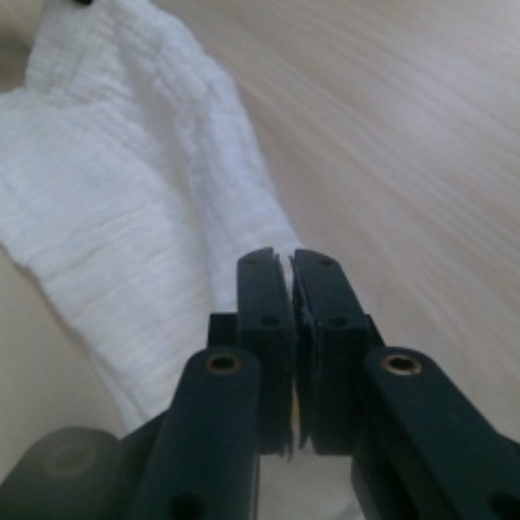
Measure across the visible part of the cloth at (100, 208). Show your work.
Physical size ≈ 11.4 cm
Opposite edges: (24, 266), (239, 104)
Size in the image = √((239 - 24)² + (266 - 104)²) = 269 px
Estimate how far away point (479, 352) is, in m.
0.17
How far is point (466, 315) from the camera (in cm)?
17.4
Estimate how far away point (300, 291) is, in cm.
9.1
